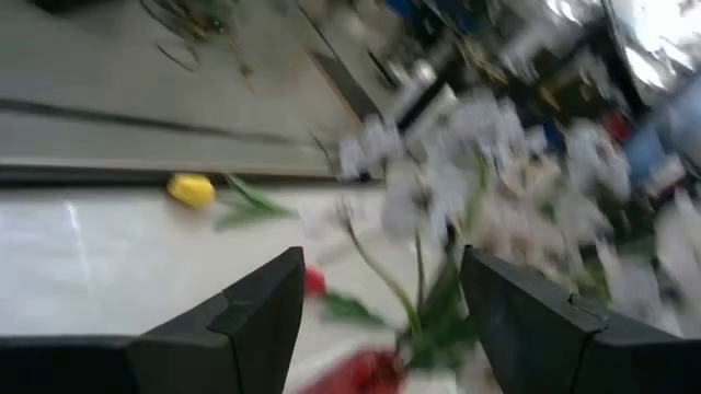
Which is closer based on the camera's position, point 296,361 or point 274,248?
point 296,361

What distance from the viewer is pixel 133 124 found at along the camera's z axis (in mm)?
1601

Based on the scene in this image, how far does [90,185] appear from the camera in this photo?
372 millimetres

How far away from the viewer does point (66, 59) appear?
1614mm

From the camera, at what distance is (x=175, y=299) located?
0.35m

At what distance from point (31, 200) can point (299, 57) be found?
3.27 metres

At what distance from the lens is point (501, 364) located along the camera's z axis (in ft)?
0.27

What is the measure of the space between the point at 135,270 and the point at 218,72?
2.27 meters

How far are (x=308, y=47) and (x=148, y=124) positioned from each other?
7.772 ft

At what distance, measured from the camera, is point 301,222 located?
536 mm

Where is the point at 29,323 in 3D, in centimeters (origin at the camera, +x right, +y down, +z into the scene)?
(-25.2, 9.5, 27.3)

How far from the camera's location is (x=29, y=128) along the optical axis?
4.241 ft

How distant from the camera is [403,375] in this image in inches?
11.55

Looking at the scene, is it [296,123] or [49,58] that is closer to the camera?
[49,58]

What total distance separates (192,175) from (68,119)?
1.40 meters

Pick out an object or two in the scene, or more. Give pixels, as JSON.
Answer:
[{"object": "white sprays", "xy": [482, 164]}]

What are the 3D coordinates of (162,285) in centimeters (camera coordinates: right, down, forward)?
(-19.1, 8.4, 35.2)

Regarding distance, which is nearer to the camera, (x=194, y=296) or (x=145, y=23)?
(x=194, y=296)
